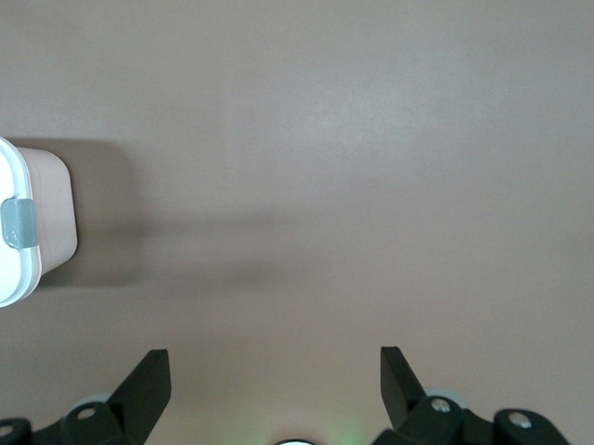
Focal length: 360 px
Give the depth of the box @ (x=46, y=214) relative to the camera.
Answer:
Roughly 49.6 centimetres.
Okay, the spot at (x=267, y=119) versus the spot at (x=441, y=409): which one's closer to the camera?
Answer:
The spot at (x=441, y=409), it seems.
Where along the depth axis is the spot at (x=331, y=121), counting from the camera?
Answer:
58.3 centimetres.
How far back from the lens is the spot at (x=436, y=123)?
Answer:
I'd say 58.1 centimetres.
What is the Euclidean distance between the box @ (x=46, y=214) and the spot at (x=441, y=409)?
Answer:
roughly 56.0 centimetres
